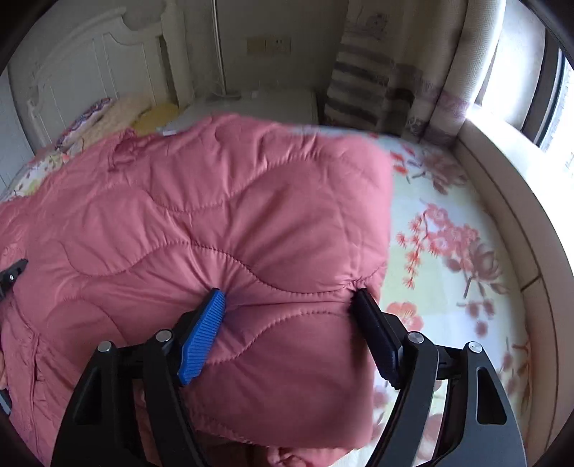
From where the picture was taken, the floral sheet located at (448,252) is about 0.154 metres away.
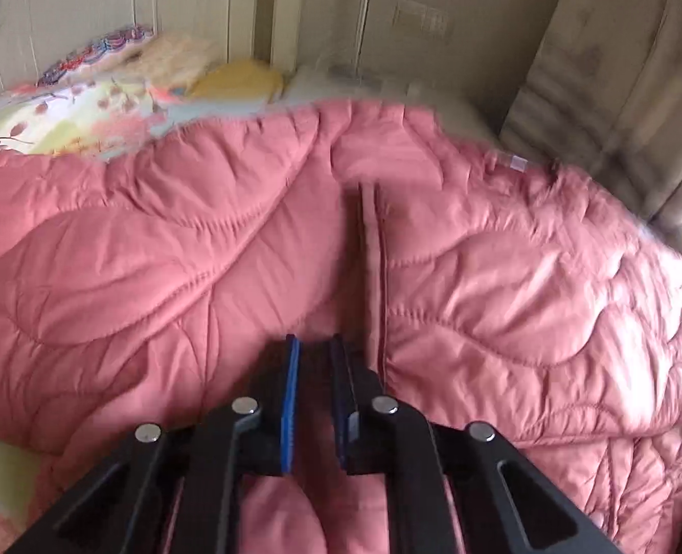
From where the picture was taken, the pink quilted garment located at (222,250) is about 0.129 metres away.
